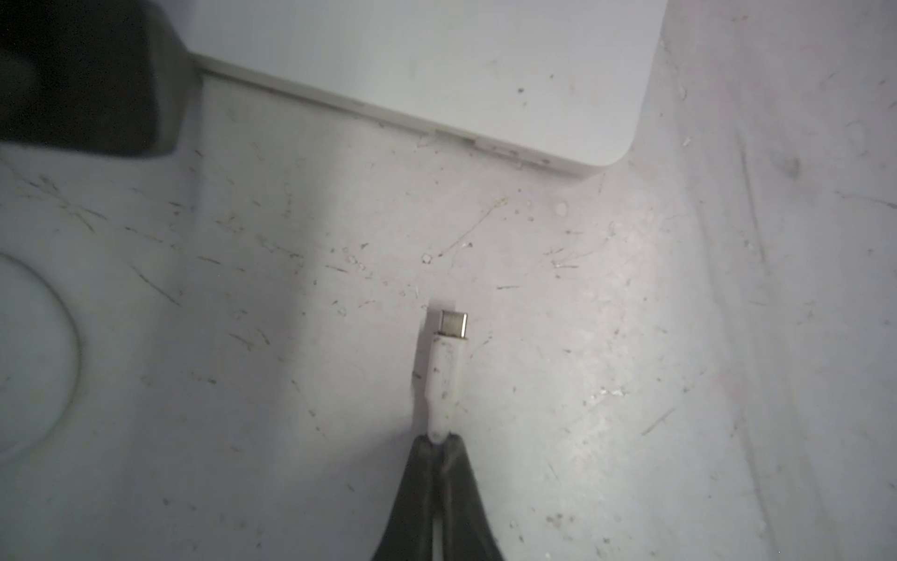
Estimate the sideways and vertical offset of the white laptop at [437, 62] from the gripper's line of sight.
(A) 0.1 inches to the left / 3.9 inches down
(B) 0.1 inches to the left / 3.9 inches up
(B) 0.1 inches to the left / 3.9 inches up
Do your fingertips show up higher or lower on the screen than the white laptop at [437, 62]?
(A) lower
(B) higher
(A) lower
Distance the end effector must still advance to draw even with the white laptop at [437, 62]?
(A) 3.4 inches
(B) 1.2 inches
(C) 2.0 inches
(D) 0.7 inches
(C) 2.0 inches
